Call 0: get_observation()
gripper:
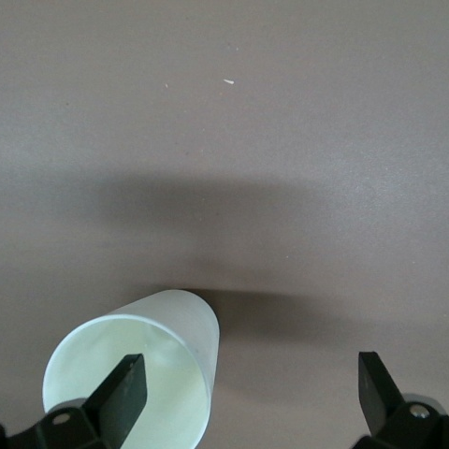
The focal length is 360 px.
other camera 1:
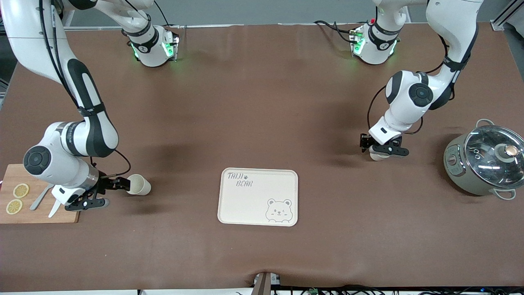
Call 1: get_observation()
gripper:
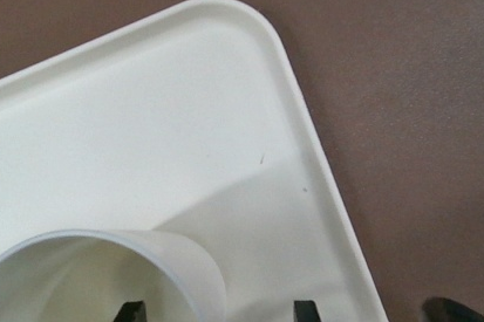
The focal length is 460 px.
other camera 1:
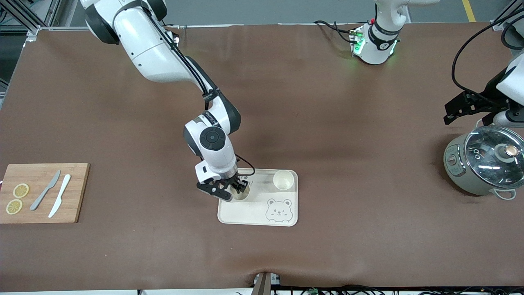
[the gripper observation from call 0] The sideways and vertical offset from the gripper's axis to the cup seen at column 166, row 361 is 6.1 centimetres to the left and 3.9 centimetres down.
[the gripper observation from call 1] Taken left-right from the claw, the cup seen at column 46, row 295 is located 6.3 centimetres to the left.
